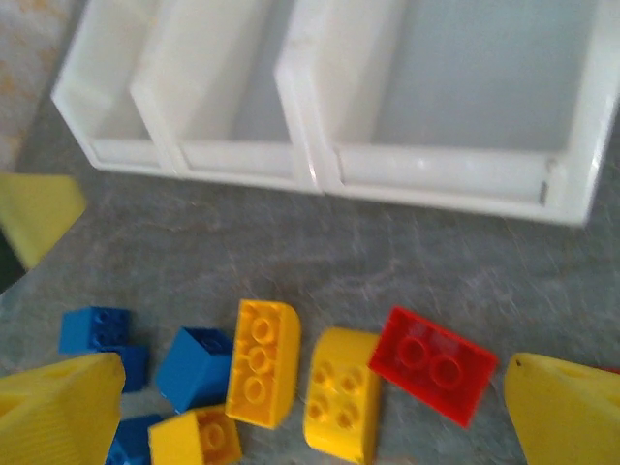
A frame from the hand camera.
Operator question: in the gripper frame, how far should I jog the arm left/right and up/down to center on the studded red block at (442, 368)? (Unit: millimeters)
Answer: right by 55 mm / down by 53 mm
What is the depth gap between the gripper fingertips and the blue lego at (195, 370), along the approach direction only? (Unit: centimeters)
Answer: about 9.1 cm
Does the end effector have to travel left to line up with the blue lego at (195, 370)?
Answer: yes
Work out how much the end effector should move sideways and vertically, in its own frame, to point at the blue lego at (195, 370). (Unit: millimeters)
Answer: left by 69 mm / down by 95 mm
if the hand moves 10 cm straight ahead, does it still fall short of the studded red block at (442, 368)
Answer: no
